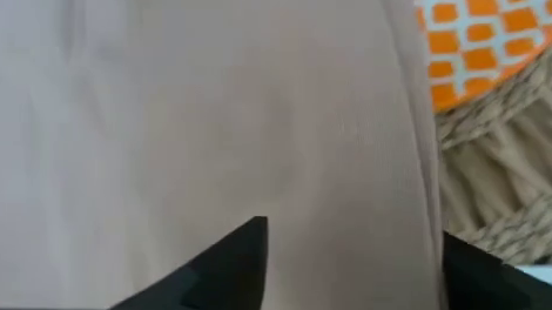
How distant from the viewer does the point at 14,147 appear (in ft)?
0.56

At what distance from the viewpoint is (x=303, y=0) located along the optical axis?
14.7cm

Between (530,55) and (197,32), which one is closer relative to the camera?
(530,55)

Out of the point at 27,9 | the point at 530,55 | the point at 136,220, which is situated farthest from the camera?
the point at 27,9

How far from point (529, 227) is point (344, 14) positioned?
10.6cm

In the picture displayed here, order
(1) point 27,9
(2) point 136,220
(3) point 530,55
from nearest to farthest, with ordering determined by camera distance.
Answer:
(3) point 530,55, (2) point 136,220, (1) point 27,9

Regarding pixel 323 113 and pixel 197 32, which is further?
pixel 197 32

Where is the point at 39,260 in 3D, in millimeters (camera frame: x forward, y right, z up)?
(160, -97, -43)

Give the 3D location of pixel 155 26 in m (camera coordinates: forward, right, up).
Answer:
(0.168, -0.051, 0.055)

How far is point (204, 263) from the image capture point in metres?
0.07

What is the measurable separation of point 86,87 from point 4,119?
0.04 m

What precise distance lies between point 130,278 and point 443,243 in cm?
12.3

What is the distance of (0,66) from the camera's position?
179mm

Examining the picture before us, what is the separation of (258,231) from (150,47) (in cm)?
10.9

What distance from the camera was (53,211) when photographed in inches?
6.43

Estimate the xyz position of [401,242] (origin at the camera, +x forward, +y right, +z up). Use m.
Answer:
(0.099, 0.033, -0.023)

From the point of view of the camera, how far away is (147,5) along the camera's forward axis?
17.0cm

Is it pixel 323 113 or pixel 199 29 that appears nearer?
pixel 323 113

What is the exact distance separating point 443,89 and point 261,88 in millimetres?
68

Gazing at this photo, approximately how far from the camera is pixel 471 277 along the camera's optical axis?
67 mm

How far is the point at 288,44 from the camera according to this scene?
0.481ft

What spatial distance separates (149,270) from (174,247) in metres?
0.01

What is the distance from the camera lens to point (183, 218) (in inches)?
6.04
